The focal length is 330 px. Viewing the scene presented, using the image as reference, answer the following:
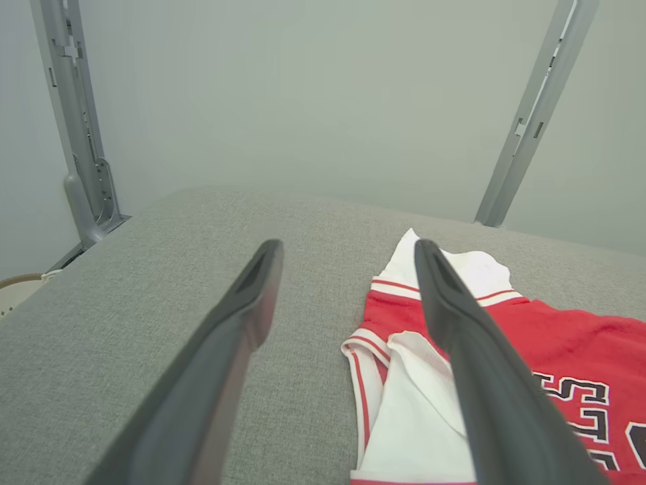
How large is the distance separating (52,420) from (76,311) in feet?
0.330

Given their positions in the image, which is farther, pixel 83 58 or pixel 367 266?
pixel 83 58

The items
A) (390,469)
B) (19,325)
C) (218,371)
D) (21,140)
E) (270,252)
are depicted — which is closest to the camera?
(218,371)

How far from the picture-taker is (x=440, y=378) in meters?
0.238

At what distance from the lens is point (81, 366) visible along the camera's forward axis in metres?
0.245

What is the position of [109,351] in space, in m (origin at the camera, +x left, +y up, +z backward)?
(0.163, -0.083, -0.257)

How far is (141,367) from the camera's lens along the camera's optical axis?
0.248m

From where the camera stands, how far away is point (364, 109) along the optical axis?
0.714 meters

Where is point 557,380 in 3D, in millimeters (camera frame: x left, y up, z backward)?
(-195, -116, -263)

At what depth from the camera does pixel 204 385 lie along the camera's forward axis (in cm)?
6.4

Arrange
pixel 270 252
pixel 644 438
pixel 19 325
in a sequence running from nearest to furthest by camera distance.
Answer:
1. pixel 270 252
2. pixel 644 438
3. pixel 19 325

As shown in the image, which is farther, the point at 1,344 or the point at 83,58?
the point at 83,58

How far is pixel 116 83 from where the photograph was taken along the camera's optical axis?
749 mm

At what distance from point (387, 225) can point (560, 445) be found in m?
0.420

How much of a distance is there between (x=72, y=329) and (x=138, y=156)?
2.275 ft

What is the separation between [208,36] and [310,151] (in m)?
0.318

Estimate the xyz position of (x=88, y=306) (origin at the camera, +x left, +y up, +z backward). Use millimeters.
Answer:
(205, -56, -293)

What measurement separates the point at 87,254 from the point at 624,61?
0.973m

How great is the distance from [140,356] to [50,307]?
0.369 ft

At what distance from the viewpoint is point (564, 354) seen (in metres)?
0.281

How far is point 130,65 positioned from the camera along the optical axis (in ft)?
2.377

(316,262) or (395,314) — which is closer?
(395,314)

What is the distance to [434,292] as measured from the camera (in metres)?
0.083
